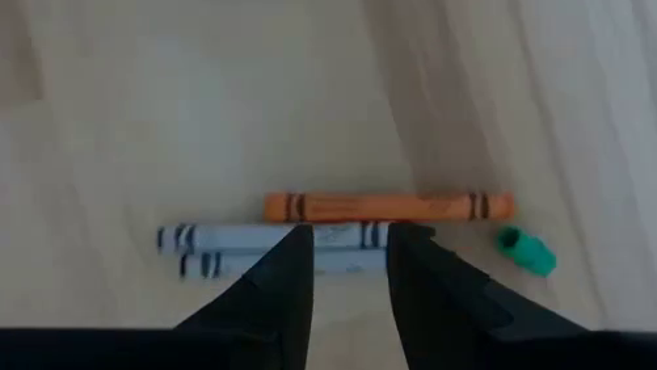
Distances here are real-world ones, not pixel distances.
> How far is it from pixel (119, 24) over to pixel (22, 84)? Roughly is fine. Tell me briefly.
Looks like 4 cm.
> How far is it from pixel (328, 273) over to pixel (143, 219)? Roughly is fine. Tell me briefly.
Looks like 6 cm.
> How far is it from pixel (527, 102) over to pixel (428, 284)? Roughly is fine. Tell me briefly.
Looks like 9 cm.
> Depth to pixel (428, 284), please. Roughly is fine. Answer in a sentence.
It's about 8 cm away.
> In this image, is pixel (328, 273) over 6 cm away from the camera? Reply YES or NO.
YES.
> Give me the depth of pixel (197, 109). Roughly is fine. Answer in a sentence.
It's 14 cm away.
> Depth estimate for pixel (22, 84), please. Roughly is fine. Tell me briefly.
Roughly 13 cm from the viewpoint.
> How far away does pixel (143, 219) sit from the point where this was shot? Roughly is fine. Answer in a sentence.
I'd say 14 cm.
